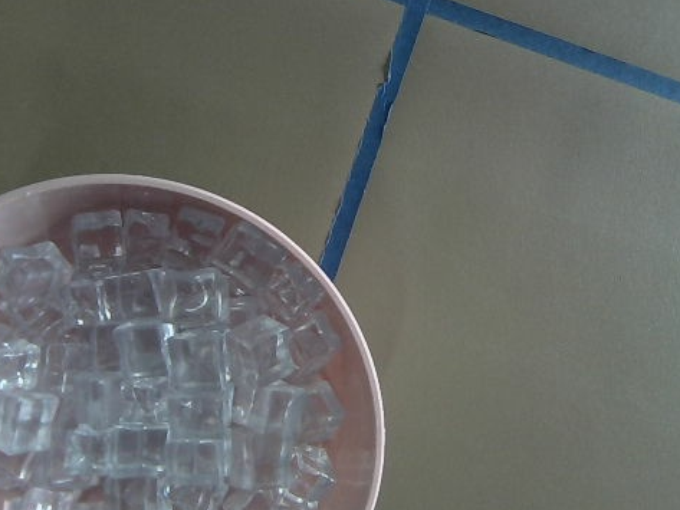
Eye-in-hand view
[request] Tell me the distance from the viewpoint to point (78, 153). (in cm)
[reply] Maybe 34.3 centimetres.
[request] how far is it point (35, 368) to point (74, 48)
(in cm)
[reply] approx 15.8 centimetres
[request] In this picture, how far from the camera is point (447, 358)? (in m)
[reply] That's 0.352 metres.
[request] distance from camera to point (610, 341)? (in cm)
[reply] Depth: 34.9 centimetres.
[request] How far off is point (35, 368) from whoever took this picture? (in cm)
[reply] 29.5 centimetres or so.
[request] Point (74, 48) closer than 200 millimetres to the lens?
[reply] no
